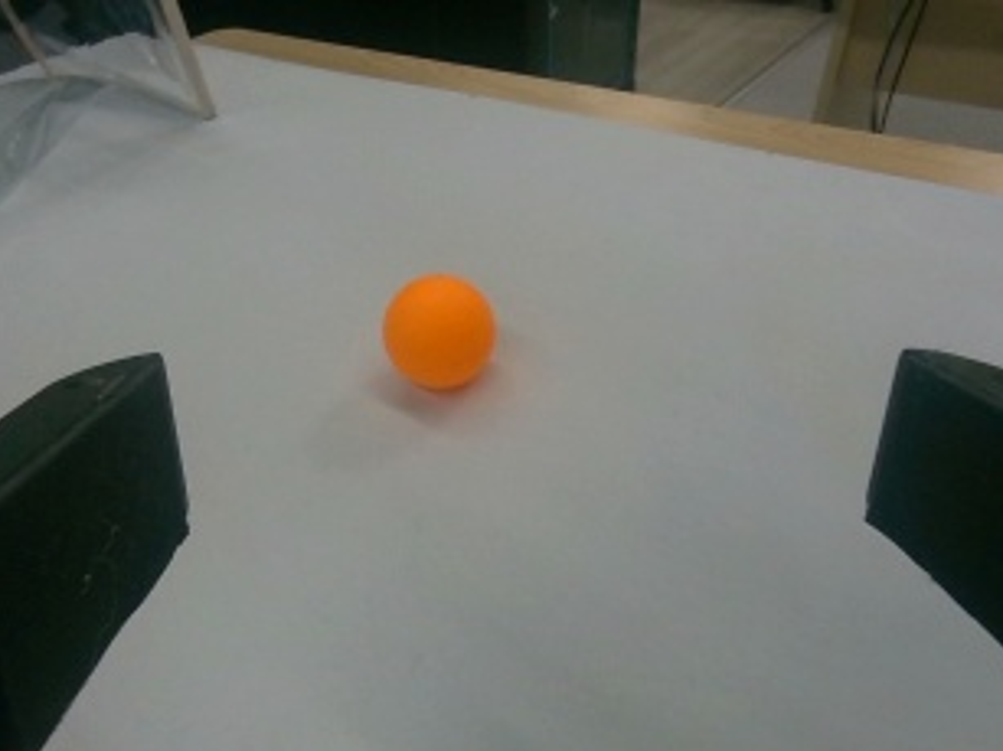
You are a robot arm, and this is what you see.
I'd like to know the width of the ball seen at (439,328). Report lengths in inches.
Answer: 1.5
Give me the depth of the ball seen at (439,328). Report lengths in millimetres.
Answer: 240
